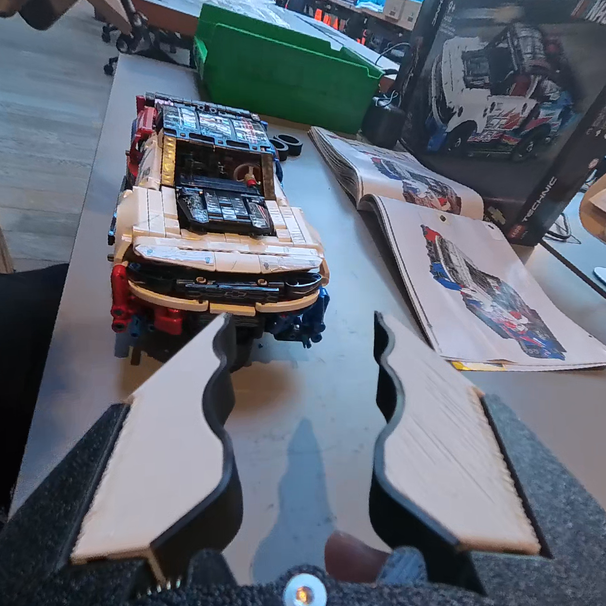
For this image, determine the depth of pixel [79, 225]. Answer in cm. 31.6 centimetres
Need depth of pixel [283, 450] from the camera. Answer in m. 0.198 metres
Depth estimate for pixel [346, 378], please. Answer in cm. 25.3 centimetres
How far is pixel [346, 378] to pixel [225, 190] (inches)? 5.9 inches
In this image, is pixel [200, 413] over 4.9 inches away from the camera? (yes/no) No
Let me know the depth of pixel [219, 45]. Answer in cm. 61.8 centimetres
